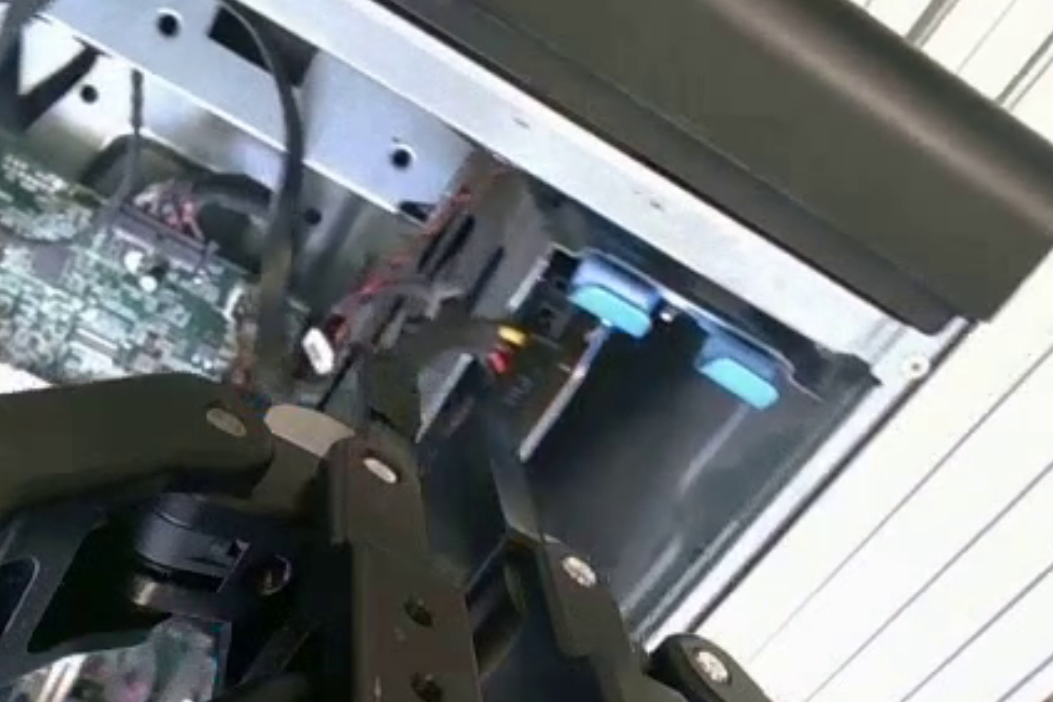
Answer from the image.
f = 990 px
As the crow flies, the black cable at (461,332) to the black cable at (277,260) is 69 millimeters.
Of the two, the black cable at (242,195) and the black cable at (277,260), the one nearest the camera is the black cable at (277,260).
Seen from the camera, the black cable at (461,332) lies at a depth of 196 millimeters.
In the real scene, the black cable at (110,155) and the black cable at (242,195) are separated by 50 millimeters, point to point.
